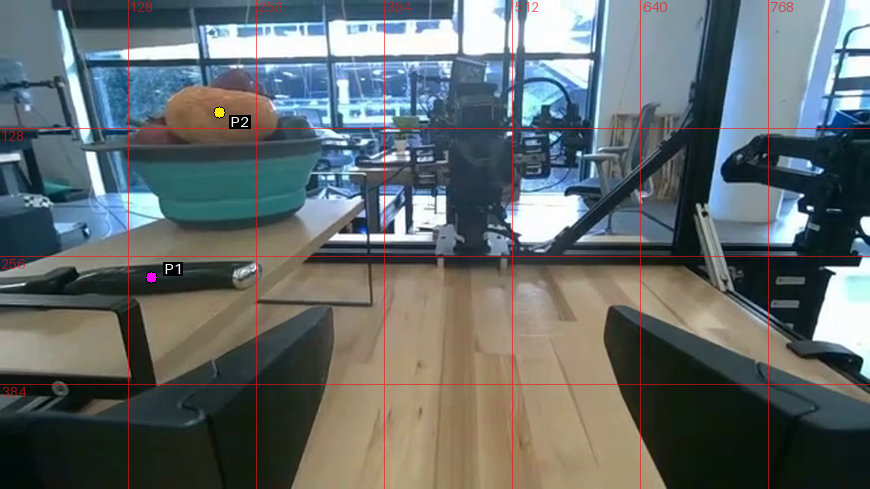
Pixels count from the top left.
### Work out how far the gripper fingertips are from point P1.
approx. 0.238 meters

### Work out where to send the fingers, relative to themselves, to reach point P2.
0.194 meters left, 0.038 meters up, 0.286 meters forward

